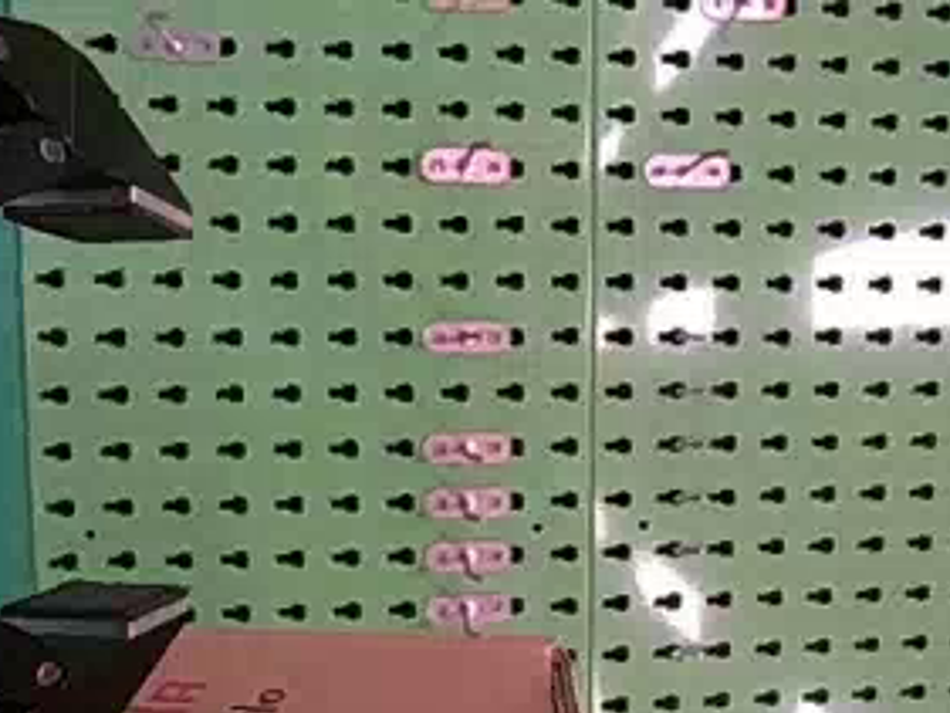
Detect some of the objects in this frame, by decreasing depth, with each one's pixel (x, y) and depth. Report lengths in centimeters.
- pink pegboard hook: [471, 613]; 65.1 cm
- pink pegboard hook: [475, 559]; 64.7 cm
- pink pegboard hook: [447, 501]; 64.1 cm
- pink pegboard hook: [444, 447]; 63.5 cm
- pink pegboard hook: [671, 170]; 63.1 cm
- pink pegboard hook: [447, 336]; 62.6 cm
- pink pegboard hook: [471, 163]; 61.4 cm

